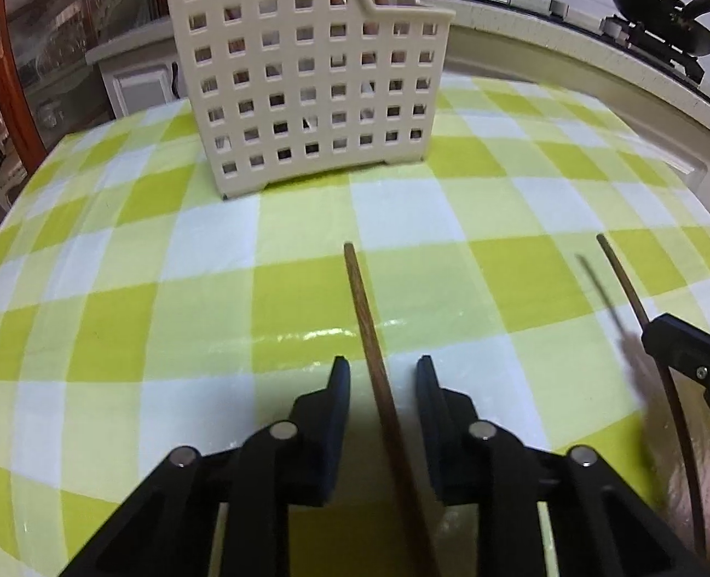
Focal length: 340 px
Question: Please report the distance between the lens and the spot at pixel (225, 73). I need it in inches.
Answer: Looks like 5.3 in.

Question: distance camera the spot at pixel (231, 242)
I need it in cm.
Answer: About 17.8 cm.

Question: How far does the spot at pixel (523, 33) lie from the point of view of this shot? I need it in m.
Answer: About 0.321 m from the camera.

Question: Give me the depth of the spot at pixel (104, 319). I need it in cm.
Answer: Roughly 14.9 cm.

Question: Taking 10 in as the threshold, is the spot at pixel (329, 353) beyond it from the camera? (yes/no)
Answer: No.

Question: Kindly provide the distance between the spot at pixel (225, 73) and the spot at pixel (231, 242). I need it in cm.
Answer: roughly 9.2 cm

